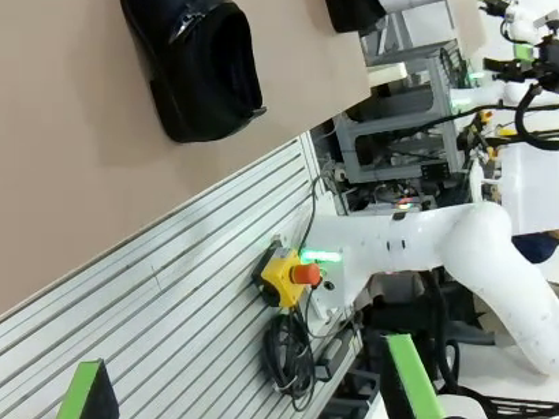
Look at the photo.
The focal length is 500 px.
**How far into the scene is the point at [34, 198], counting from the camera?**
Roughly 14.7 inches

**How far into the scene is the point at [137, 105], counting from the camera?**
Roughly 18.8 inches

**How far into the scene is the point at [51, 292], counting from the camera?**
Roughly 20.6 inches

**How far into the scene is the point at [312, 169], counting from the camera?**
Roughly 41.8 inches

